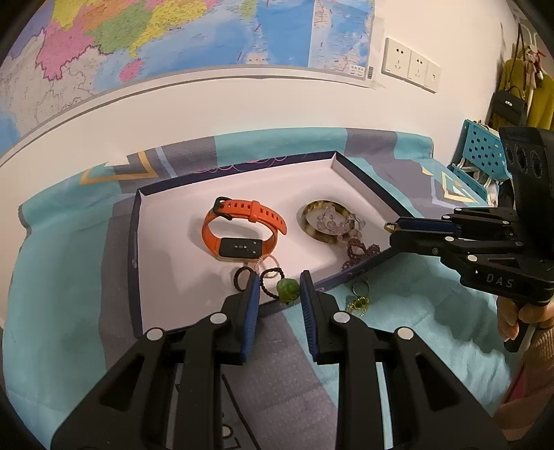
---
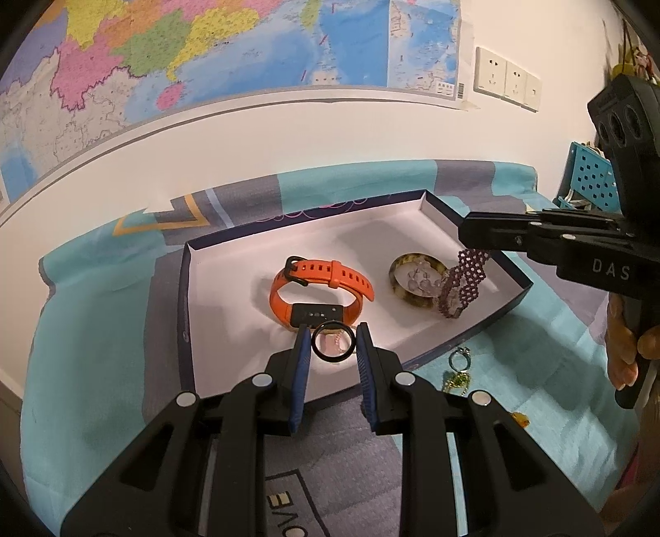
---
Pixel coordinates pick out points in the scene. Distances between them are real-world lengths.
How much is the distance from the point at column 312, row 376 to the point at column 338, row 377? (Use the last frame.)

Approximately 0.018 m

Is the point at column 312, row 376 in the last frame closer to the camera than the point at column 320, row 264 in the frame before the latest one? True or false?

True

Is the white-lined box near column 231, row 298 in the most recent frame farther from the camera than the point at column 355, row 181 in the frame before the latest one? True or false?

False

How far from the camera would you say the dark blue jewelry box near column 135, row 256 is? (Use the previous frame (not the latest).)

Approximately 0.163 m

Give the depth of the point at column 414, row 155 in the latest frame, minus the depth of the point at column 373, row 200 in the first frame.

0.088 m

